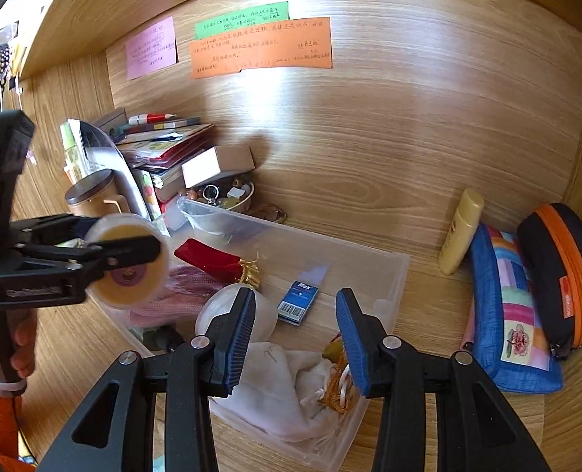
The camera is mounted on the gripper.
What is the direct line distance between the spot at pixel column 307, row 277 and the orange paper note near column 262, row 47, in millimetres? 273 mm
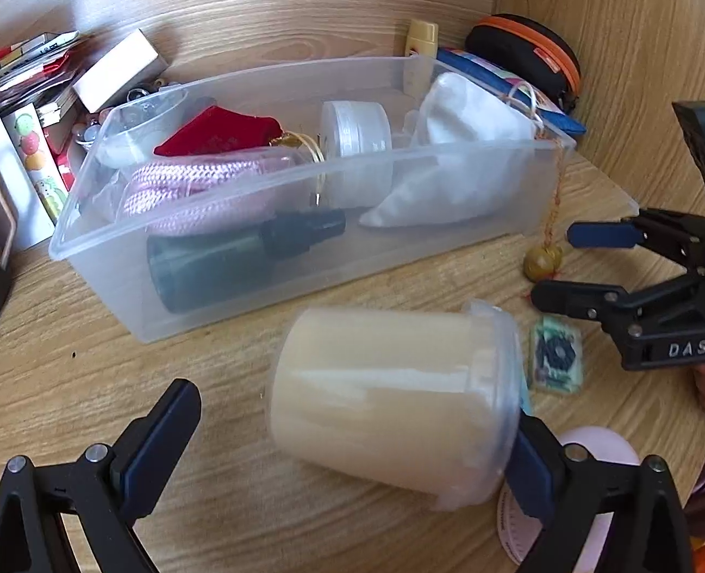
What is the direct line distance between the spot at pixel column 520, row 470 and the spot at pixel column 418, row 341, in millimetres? 49 mm
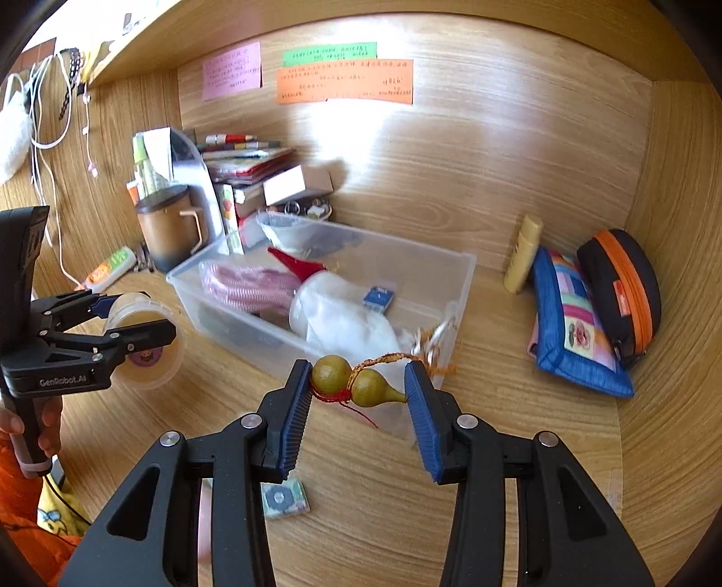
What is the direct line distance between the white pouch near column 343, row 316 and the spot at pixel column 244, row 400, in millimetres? 127 mm
